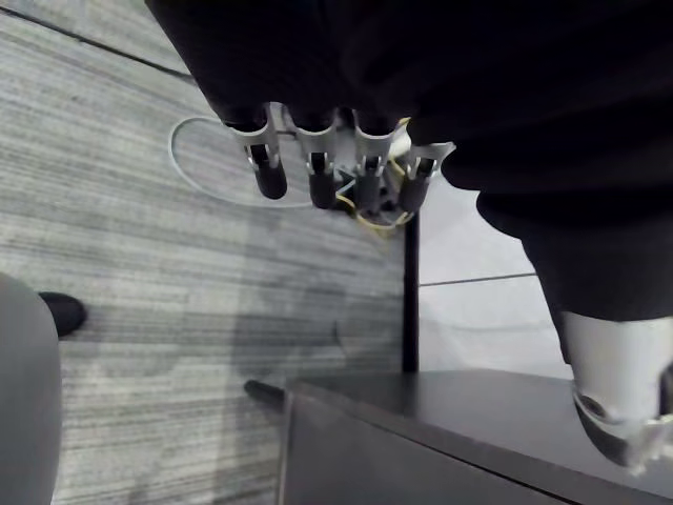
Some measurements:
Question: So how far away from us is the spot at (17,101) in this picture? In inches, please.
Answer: 19.8 in

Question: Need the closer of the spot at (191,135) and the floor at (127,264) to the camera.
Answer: The floor at (127,264)

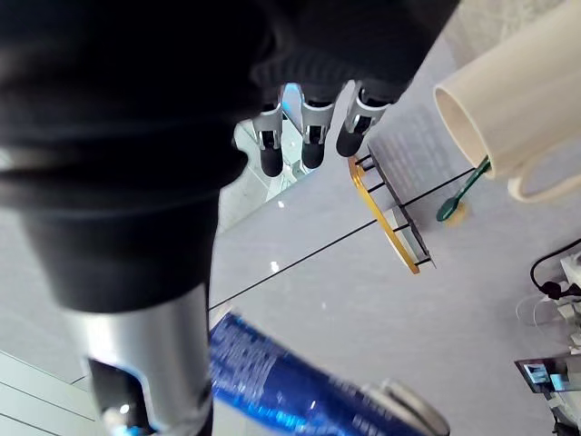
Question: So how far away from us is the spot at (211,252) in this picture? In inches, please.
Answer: 3.2 in

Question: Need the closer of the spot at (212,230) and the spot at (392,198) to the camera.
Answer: The spot at (212,230)

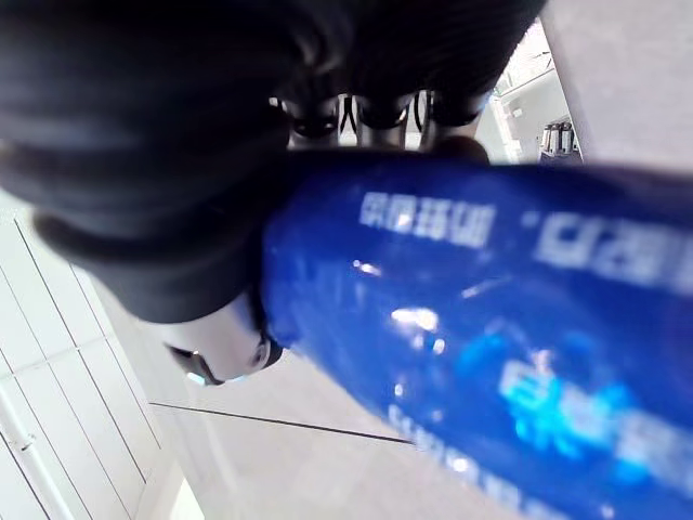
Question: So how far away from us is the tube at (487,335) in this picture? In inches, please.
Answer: 2.1 in

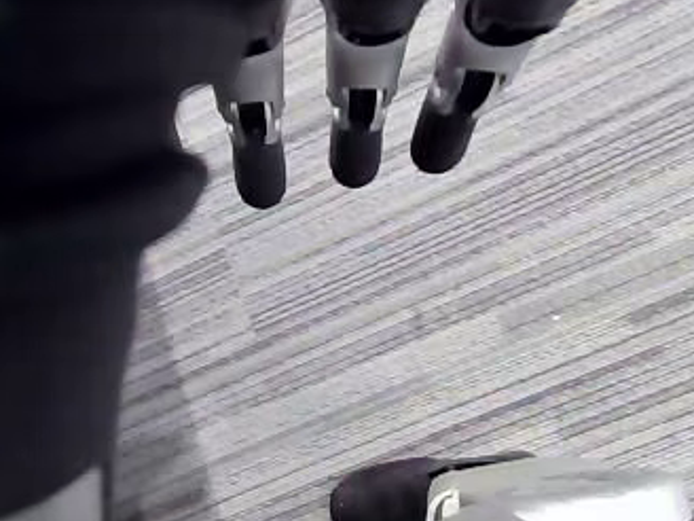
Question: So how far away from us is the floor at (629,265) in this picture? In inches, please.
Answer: 26.5 in

